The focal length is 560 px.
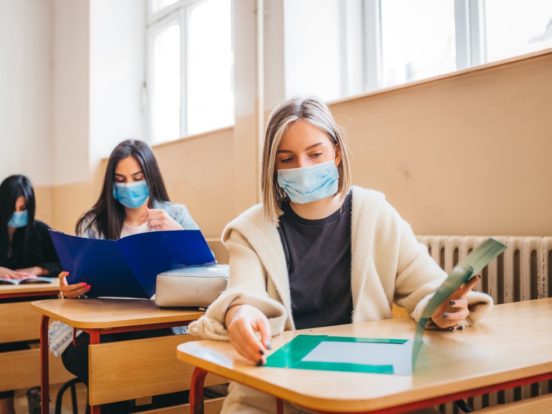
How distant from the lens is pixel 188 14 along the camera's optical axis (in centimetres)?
404

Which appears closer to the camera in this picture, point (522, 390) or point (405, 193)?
point (522, 390)

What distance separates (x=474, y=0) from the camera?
7.39 feet

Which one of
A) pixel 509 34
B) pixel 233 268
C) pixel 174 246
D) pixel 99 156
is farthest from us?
pixel 99 156

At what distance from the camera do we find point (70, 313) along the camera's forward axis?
153 centimetres

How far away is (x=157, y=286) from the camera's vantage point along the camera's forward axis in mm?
1588

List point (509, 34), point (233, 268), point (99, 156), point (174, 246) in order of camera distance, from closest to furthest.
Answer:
point (233, 268)
point (174, 246)
point (509, 34)
point (99, 156)

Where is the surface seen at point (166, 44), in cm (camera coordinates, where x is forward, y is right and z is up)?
(446, -89, 131)

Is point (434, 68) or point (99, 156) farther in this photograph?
point (99, 156)

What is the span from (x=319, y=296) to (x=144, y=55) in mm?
3811

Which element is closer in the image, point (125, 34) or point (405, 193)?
point (405, 193)

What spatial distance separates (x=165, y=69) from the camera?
4466mm

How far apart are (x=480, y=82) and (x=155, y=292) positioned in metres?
1.29

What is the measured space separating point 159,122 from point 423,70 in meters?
2.60

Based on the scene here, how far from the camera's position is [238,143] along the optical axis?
2.94m

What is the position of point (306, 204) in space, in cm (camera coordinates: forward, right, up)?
(136, 7, 1)

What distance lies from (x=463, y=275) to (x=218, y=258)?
7.38 ft

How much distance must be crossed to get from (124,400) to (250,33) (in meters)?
1.95

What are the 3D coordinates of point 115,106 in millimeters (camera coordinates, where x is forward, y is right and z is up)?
(4467, -1300, 818)

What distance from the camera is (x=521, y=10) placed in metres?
2.11

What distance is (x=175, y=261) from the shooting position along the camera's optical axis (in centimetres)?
166

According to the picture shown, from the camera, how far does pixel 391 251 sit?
130 centimetres

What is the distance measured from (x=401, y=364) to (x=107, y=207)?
166cm
